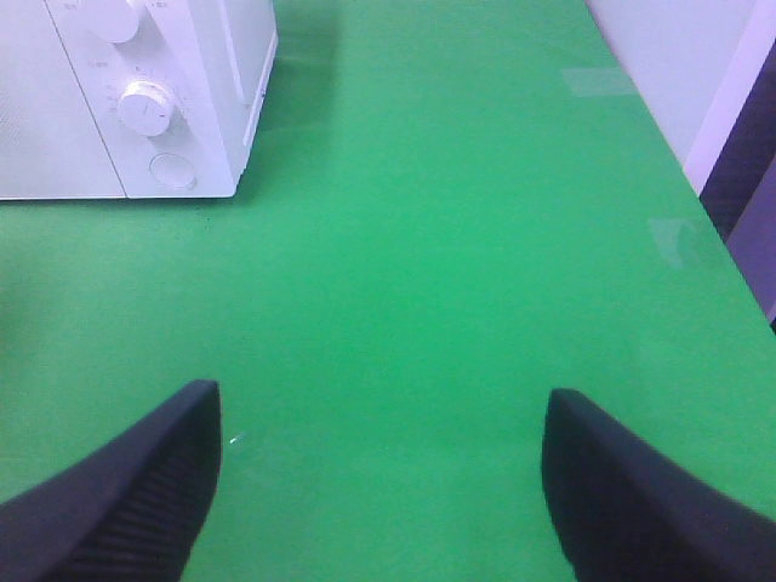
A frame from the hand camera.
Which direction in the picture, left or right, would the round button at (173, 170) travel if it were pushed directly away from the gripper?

left

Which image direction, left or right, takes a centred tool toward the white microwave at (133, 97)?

left

